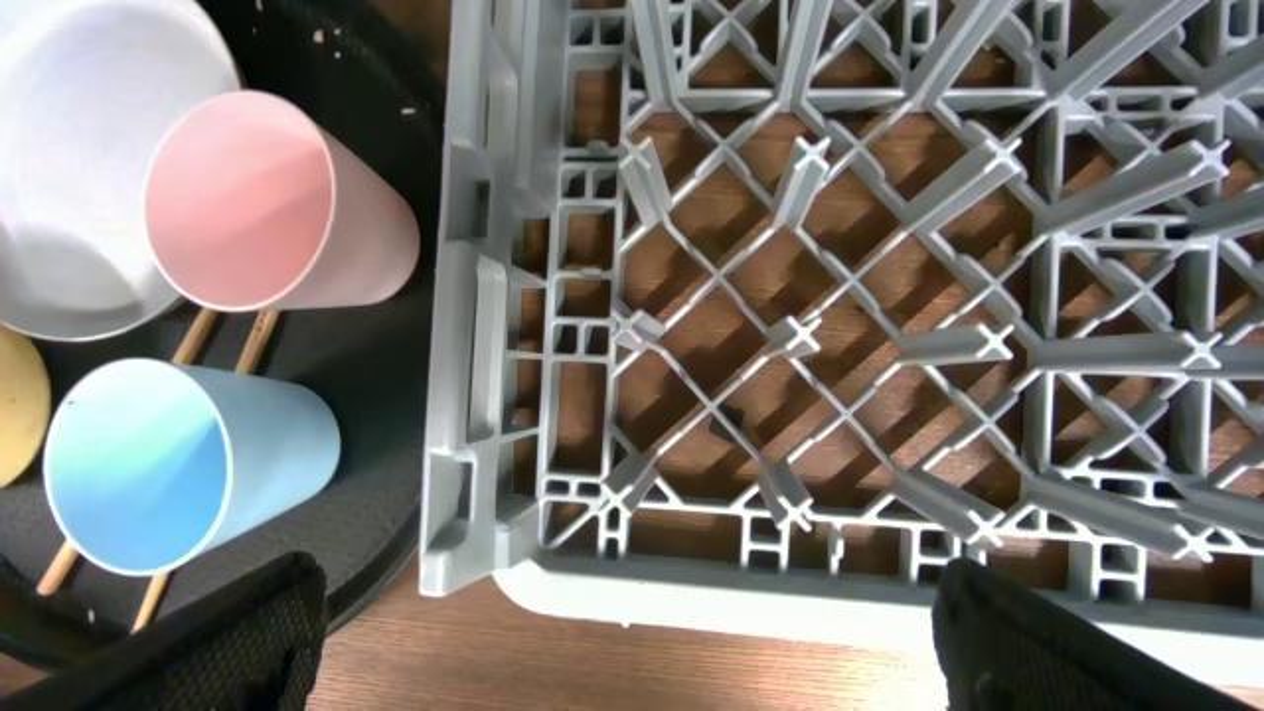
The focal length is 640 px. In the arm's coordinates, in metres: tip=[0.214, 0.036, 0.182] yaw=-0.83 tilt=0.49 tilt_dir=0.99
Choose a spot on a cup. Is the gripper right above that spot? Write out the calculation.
Cup: pixel (190, 451)
Spot straight below the gripper: (684, 452)
Gap right in the picture ≈ -0.214 m
Gap up in the picture ≈ -0.001 m
Picture right, in the arm's axes = (cos(yaw), sin(yaw)) = (cos(-0.83), sin(-0.83)) = (0.675, -0.738)
Picture up, in the arm's axes = (-sin(yaw), cos(yaw)) = (0.738, 0.675)
Move = gap right × picture right + gap up × picture up = -0.214 × (0.675, -0.738) + (-0.001) × (0.738, 0.675) = (-0.145, 0.157) m
New position = tip + move = (0.214, 0.036) + (-0.145, 0.157) = (0.069, 0.193) m
Distance to move = √((-0.145)² + 0.157²) = 0.214 m
Lined up (within 0.02 m)? 0.214 ≥ 0.02, so no
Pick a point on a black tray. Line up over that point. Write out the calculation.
Black tray: pixel (348, 352)
Spot straight below the gripper: (684, 452)
Gap right in the picture ≈ -0.161 m
Gap up in the picture ≈ 0.044 m
Picture right, in the arm's axes = (cos(yaw), sin(yaw)) = (cos(-0.83), sin(-0.83)) = (0.675, -0.738)
Picture up, in the arm's axes = (-sin(yaw), cos(yaw)) = (0.738, 0.675)
Move = gap right × picture right + gap up × picture up = -0.161 × (0.675, -0.738) + 0.044 × (0.738, 0.675) = (-0.076, 0.149) m
New position = tip + move = (0.214, 0.036) + (-0.076, 0.149) = (0.138, 0.185) m
Distance to move = √((-0.076)² + 0.149²) = 0.167 m
Lined up to begin with (within 0.02 m)? 0.167 ≥ 0.02, so no
